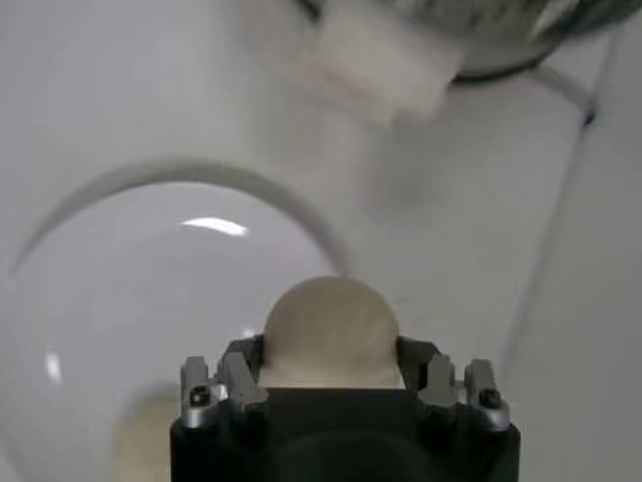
* **the spot at 144,94 camera distance:** 388 mm
* **depth at the spot at 603,83:** 526 mm
* **farther from camera (the spot at 50,170 vs the spot at 590,116):** The spot at 590,116
* **shallower of the spot at 347,215 and the spot at 633,339:** The spot at 347,215
* **measured depth of the spot at 79,467:** 368 mm
